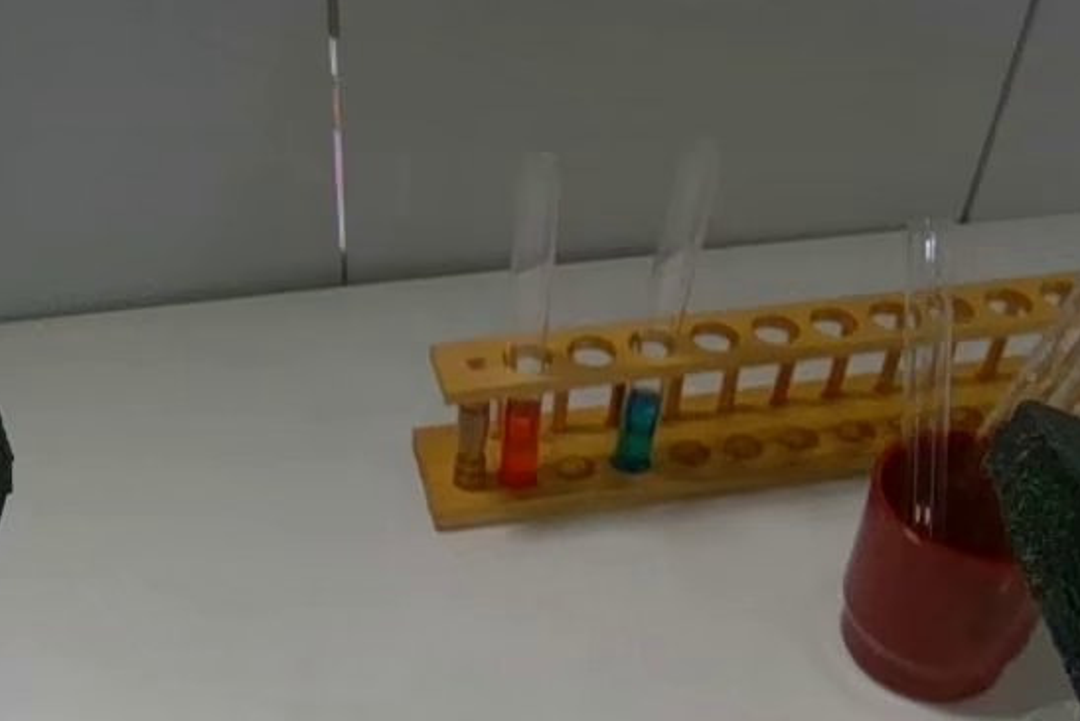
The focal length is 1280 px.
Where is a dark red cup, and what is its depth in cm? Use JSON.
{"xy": [932, 589], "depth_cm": 48.7}
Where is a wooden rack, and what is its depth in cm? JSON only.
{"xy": [782, 401], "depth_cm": 64.7}
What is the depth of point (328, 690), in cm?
54.0
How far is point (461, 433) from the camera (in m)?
0.60
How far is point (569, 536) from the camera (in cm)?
59.8
